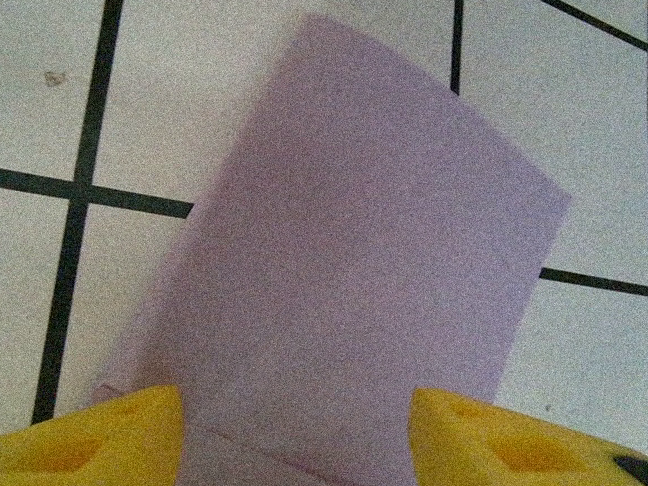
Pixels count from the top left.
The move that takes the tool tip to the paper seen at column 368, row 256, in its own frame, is 21 millimeters to the right, 16 millimeters up and 40 millimeters forward.
